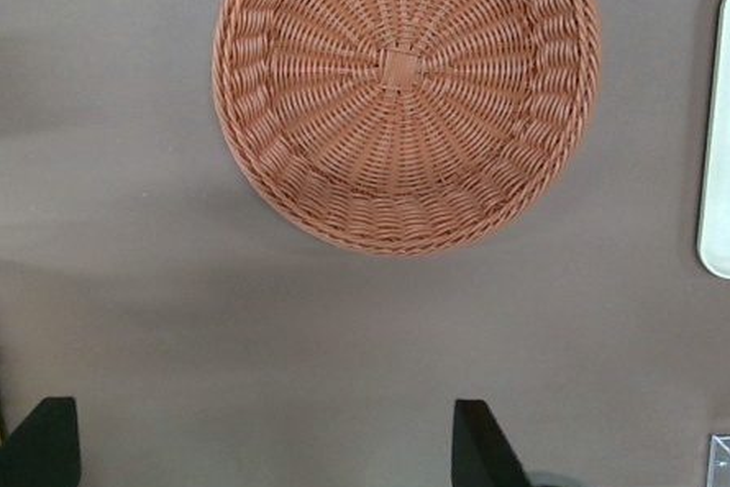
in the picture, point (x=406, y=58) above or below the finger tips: above
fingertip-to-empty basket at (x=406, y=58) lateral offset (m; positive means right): 0.09
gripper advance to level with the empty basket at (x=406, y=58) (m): 0.38
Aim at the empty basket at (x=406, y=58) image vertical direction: up
